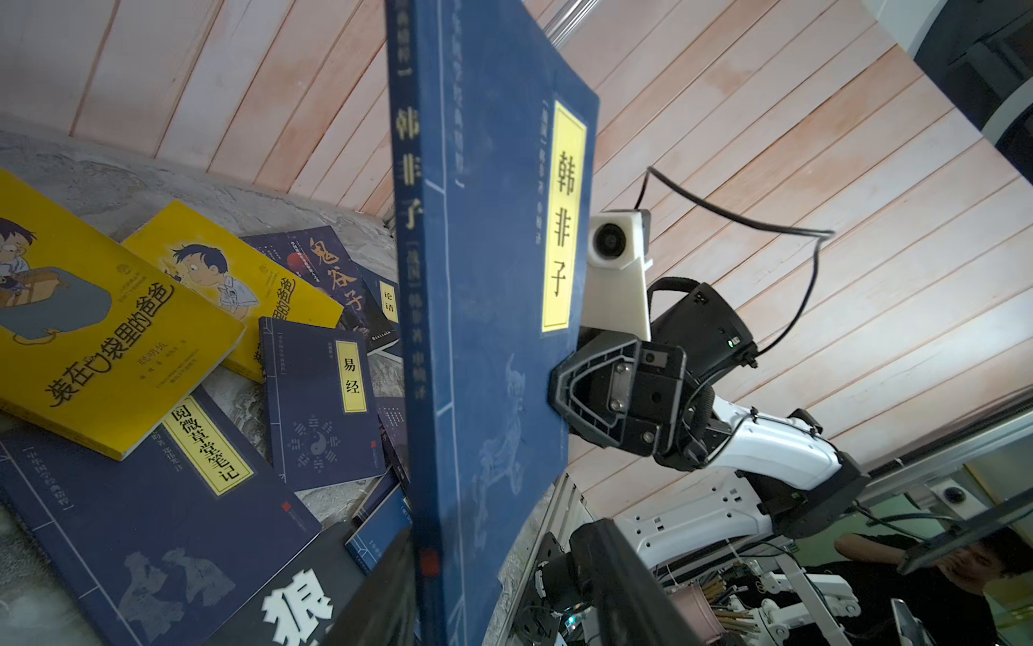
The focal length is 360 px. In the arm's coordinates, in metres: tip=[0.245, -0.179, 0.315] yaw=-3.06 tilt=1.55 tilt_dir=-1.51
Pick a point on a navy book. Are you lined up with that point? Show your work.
Navy book: at (324, 425)
Where the gripper would land if lowered vertically: (471, 559)
Gap right in the picture ~ -0.009 m
Gap up in the picture ~ 0.253 m
Picture right, in the arm's axes = (cos(yaw), sin(yaw)) = (cos(-3.06), sin(-3.06)) = (-0.997, -0.082)
Picture up, in the arm's axes = (-sin(yaw), cos(yaw)) = (0.082, -0.997)
Move = gap right * picture right + gap up * picture up = -0.009 * (-0.997, -0.082) + 0.253 * (0.082, -0.997) = (0.030, -0.252) m
New position = tip + move = (0.245, -0.179) + (0.030, -0.252) = (0.275, -0.431) m
Length of the move = sqrt(0.030**2 + (-0.252)**2) = 0.254 m
Lined up (within 0.02 m)? 0.254 >= 0.02, so no
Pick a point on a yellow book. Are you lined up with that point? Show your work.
Yellow book: at (113, 339)
Where the gripper would land if lowered vertically: (471, 559)
Gap right in the picture ~ -0.189 m
Gap up in the picture ~ 0.197 m
Picture right, in the arm's axes = (cos(yaw), sin(yaw)) = (cos(-3.06), sin(-3.06)) = (-0.997, -0.082)
Picture up, in the arm's axes = (-sin(yaw), cos(yaw)) = (0.082, -0.997)
Move = gap right * picture right + gap up * picture up = -0.189 * (-0.997, -0.082) + 0.197 * (0.082, -0.997) = (0.205, -0.181) m
New position = tip + move = (0.245, -0.179) + (0.205, -0.181) = (0.450, -0.360) m
Length of the move = sqrt(0.205**2 + (-0.181)**2) = 0.273 m
Lined up (within 0.02 m)? 0.273 >= 0.02, so no
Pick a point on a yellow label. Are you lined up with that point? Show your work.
Yellow label: at (568, 128)
Where the gripper would land if lowered vertically: (471, 559)
Gap right in the picture ~ -0.044 m, after correcting for the viewing angle (in raw pixels, the point is right of the landing spot)
Gap up in the picture ~ 0.107 m
Picture right, in the arm's axes = (cos(yaw), sin(yaw)) = (cos(-3.06), sin(-3.06)) = (-0.997, -0.082)
Picture up, in the arm's axes = (-sin(yaw), cos(yaw)) = (0.082, -0.997)
Move = gap right * picture right + gap up * picture up = -0.044 * (-0.997, -0.082) + 0.107 * (0.082, -0.997) = (0.053, -0.103) m
New position = tip + move = (0.245, -0.179) + (0.053, -0.103) = (0.298, -0.282) m
Length of the move = sqrt(0.053**2 + (-0.103)**2) = 0.116 m
Lined up (within 0.02 m)? 0.116 >= 0.02, so no
